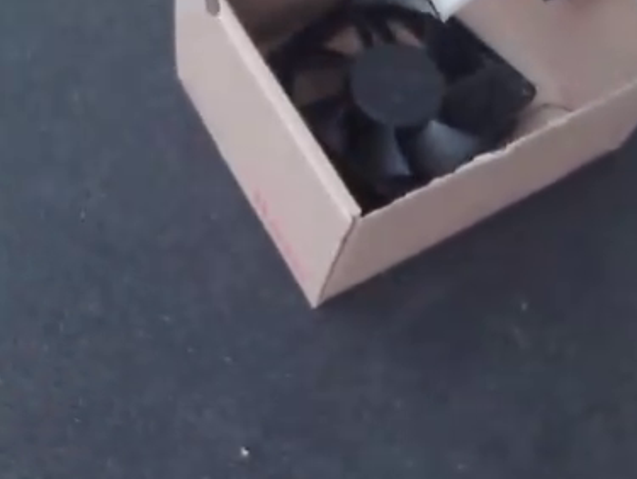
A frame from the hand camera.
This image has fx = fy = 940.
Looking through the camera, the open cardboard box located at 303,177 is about 32.0cm away.
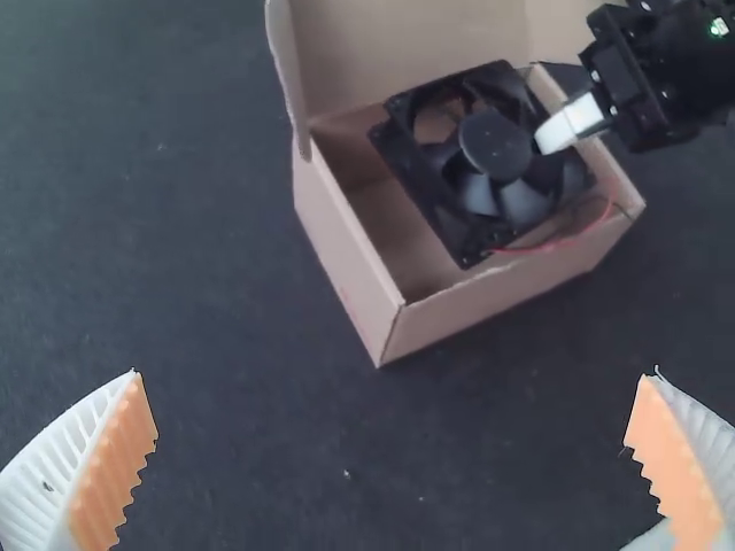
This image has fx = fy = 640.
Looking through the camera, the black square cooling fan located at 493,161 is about 30.4cm away.
